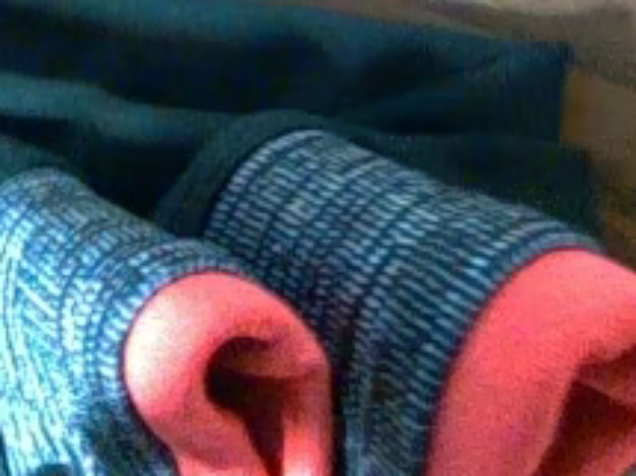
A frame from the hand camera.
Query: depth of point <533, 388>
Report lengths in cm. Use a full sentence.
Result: Point <533, 388> sits 7.9 centimeters from the camera.
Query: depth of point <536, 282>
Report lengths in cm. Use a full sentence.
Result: Point <536, 282> sits 8.0 centimeters from the camera.
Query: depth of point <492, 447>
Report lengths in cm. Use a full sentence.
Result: Point <492, 447> sits 8.1 centimeters from the camera.
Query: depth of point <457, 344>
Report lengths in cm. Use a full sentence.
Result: Point <457, 344> sits 8.1 centimeters from the camera.
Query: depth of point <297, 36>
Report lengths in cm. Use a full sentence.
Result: Point <297, 36> sits 13.5 centimeters from the camera.
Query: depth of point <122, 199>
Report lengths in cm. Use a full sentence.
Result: Point <122, 199> sits 13.5 centimeters from the camera.
